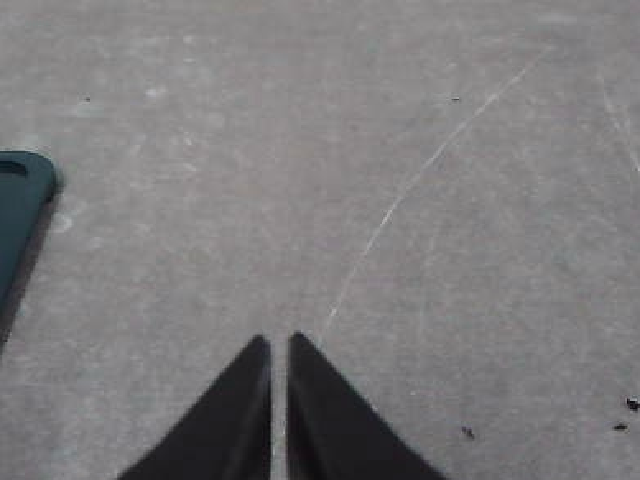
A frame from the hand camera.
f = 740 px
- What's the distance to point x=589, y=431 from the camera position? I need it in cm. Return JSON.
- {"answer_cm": 26.3}
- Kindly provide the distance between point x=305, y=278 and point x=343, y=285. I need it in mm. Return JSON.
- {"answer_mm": 16}
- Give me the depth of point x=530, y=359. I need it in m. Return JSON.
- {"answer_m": 0.288}
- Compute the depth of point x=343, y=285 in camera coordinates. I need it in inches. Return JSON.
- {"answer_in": 12.3}
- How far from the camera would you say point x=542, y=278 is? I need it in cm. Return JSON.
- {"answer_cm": 32.6}
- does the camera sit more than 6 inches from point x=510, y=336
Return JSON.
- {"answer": true}
